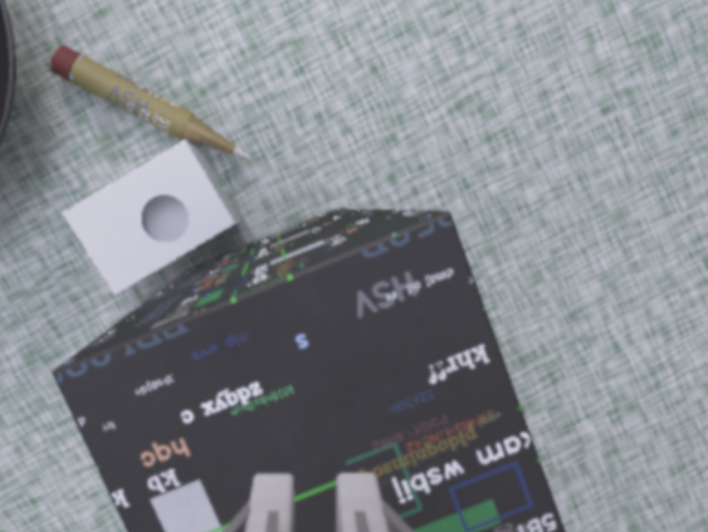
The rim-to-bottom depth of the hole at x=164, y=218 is 12 millimeters.
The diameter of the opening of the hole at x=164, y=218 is 22 millimeters.
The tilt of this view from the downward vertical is 8 deg.
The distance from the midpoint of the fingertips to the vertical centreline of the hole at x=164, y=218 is 70 millimeters.
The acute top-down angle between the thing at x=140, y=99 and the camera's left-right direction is 28 deg.
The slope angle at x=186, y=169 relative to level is 1 deg.
